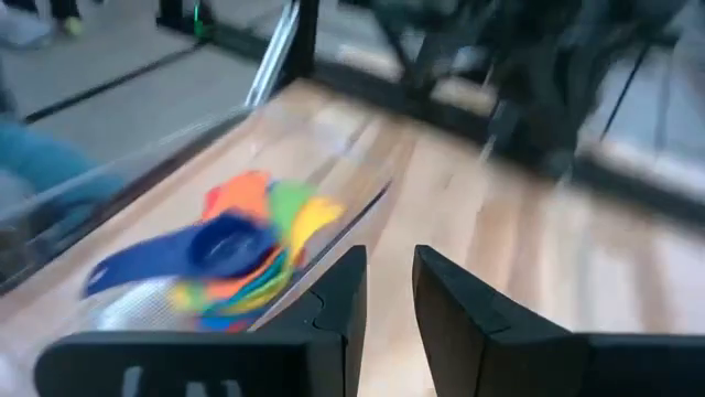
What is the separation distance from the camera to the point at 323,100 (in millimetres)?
549

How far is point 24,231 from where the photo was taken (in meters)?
0.27

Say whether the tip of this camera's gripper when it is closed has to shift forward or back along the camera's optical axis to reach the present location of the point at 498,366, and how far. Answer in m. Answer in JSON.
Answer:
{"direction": "back", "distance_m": 0.050}

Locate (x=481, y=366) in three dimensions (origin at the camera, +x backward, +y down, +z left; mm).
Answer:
(-65, 30, -23)

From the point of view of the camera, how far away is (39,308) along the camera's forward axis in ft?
0.88

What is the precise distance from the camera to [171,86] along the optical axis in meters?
1.69

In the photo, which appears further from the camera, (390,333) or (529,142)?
(529,142)

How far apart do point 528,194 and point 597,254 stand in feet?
0.34

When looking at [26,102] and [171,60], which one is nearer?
[26,102]

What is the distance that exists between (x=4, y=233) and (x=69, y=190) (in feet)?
0.24

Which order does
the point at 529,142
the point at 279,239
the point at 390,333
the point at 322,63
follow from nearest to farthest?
the point at 279,239 < the point at 390,333 < the point at 529,142 < the point at 322,63

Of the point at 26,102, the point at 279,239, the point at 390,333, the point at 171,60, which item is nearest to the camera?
the point at 279,239

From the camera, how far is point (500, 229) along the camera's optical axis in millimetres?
412

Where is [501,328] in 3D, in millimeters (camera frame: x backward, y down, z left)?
(-61, 22, -25)

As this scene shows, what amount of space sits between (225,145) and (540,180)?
42.1 cm

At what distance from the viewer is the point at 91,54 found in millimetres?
1748

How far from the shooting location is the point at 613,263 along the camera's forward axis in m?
0.40

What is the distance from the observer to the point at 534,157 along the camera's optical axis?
49.3cm

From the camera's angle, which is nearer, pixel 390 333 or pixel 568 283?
pixel 390 333

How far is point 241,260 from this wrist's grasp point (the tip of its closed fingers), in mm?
161

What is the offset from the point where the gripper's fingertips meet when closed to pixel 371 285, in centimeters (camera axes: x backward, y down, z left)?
(-22.2, 5.9, -0.2)

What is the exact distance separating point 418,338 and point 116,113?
1654 mm

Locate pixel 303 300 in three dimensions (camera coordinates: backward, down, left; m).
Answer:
(-0.071, 0.019, 0.011)

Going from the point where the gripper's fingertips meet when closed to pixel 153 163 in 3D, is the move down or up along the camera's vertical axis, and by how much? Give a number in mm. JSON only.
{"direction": "up", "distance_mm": 60}

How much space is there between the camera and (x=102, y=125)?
1.41 meters

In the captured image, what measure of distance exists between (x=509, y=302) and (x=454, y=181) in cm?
40.5

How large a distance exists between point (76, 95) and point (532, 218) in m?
1.84
